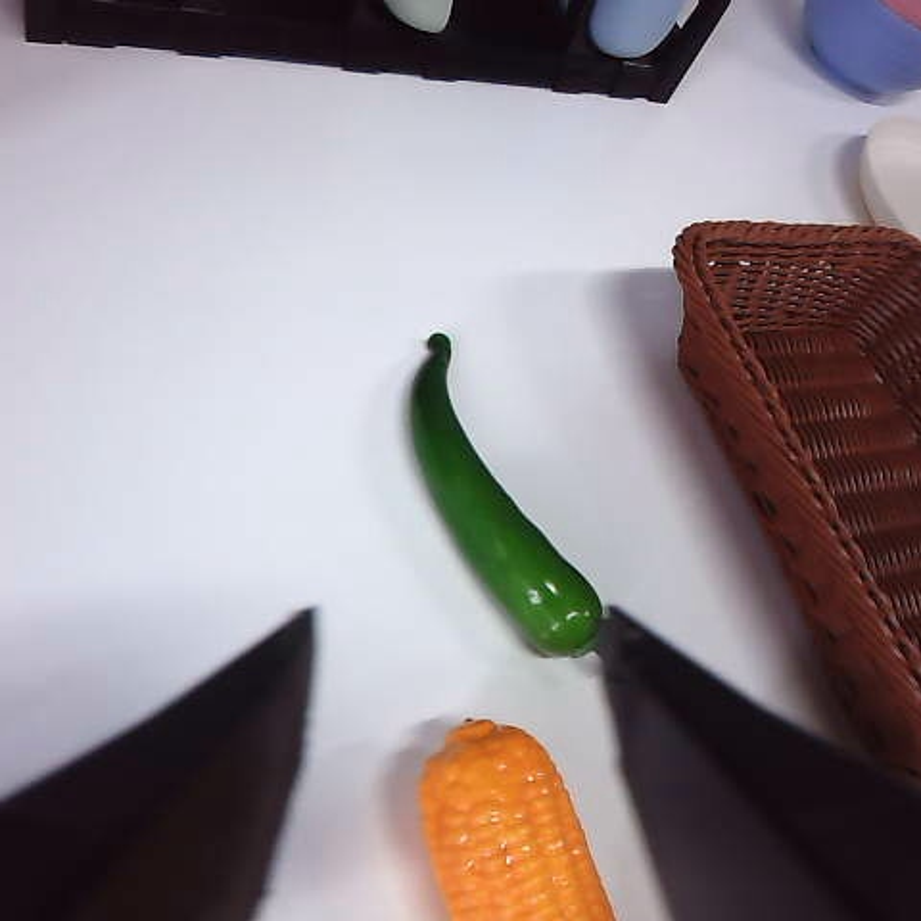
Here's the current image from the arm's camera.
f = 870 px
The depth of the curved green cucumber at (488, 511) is 347 millimeters.
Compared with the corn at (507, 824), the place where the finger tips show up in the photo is higher.
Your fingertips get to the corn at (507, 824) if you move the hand 14 millimeters right, 118 millimeters down and 88 millimeters forward.
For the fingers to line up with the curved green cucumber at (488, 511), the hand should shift 12 millimeters right.
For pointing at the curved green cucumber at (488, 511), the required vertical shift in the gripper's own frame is down.
